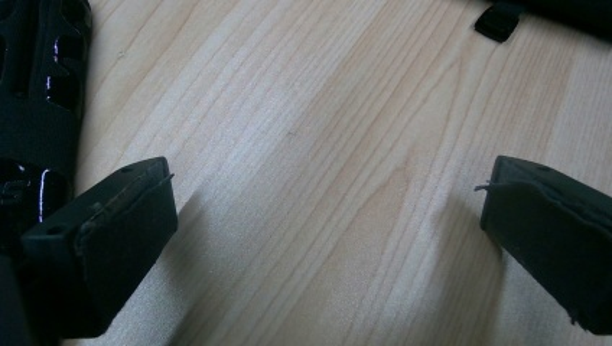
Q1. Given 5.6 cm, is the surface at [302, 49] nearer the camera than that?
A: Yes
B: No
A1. B

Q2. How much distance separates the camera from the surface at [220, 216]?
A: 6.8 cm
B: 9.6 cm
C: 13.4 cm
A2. B

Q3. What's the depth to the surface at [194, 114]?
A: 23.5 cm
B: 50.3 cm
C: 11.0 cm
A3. C

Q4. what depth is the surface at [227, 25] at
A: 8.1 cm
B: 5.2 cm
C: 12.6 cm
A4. C

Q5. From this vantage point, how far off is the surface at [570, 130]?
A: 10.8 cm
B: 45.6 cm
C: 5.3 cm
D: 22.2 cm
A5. A

